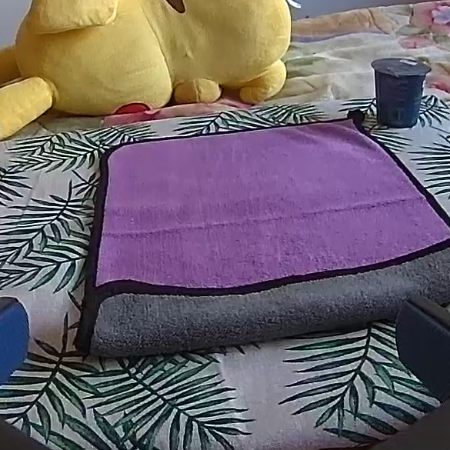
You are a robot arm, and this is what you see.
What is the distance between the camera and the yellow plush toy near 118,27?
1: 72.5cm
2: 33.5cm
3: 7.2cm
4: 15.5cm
1
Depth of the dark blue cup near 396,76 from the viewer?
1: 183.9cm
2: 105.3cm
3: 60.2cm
3
